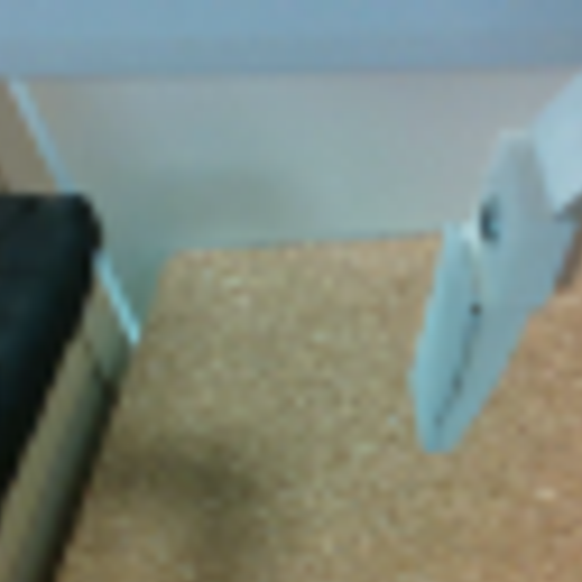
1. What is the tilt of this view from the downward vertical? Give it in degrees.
49
